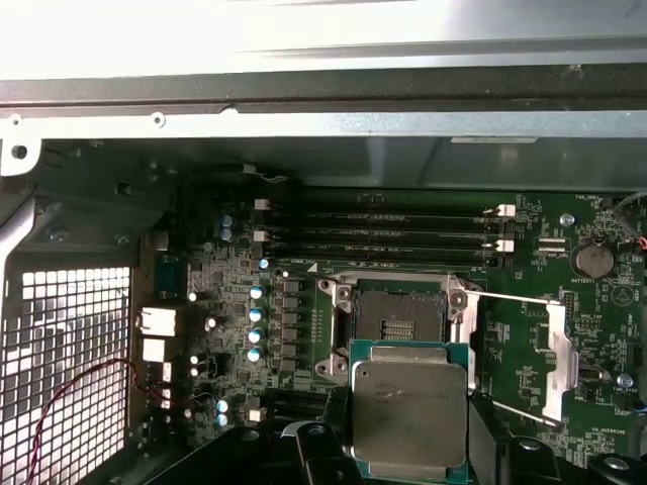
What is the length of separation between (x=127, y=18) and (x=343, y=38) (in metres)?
0.173

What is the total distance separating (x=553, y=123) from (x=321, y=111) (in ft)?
0.201

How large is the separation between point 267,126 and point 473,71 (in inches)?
2.27

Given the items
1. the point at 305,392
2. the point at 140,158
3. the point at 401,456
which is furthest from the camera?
the point at 305,392

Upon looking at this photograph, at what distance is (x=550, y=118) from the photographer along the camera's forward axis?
103 mm

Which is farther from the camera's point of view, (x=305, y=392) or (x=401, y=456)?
(x=305, y=392)

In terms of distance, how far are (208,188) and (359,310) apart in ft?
0.429

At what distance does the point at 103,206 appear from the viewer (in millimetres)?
183

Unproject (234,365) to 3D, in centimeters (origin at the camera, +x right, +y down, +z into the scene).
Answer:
(-5.9, 7.8, 27.2)

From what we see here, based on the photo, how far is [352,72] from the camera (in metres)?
0.110

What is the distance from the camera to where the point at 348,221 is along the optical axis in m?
0.260

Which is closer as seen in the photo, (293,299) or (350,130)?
(350,130)

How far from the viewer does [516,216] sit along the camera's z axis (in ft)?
0.803

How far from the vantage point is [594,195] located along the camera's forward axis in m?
0.238

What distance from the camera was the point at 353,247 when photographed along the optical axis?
259 mm

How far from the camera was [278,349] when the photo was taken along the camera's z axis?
265 mm

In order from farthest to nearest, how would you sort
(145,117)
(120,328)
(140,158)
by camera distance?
(120,328), (140,158), (145,117)

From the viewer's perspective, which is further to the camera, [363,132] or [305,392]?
[305,392]

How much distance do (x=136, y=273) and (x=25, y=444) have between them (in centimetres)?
10.4

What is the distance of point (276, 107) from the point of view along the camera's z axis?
115 mm

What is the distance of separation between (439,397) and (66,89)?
0.162m

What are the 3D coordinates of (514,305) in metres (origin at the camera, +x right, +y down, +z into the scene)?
(0.118, 0.034, 0.244)

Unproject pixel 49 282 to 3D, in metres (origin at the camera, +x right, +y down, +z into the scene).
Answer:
(-0.127, 0.015, 0.184)
